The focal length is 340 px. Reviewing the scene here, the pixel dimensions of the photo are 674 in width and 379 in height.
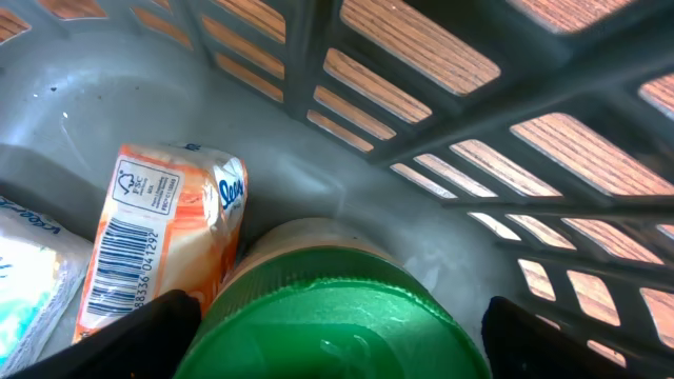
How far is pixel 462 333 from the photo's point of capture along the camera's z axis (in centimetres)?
6.4

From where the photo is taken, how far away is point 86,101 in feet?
0.43

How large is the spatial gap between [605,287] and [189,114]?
0.15 m

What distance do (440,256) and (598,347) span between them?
0.06 meters

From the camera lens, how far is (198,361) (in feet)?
0.20

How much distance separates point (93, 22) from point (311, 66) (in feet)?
0.29

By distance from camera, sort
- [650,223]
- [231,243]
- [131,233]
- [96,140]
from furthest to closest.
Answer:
[96,140] → [231,243] → [131,233] → [650,223]

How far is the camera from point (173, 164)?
8.7 cm

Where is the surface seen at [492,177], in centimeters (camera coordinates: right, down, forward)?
(3.9, -0.3, 8.6)

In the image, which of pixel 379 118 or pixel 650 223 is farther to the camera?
pixel 379 118

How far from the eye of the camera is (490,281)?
0.15 metres

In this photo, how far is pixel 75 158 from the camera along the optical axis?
0.13m

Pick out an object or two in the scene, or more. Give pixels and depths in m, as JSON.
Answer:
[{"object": "green lid", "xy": [315, 342], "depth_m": 0.060}, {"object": "orange packet", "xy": [158, 242], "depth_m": 0.088}, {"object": "white-and-teal pack", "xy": [25, 284], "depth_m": 0.109}]

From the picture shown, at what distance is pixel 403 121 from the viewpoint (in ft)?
0.27

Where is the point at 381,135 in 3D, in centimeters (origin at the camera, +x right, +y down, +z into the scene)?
(1.2, -1.6, 9.9)

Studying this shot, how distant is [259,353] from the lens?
6.0 cm

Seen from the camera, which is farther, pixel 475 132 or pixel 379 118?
pixel 379 118

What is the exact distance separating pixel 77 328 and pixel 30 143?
8.4cm
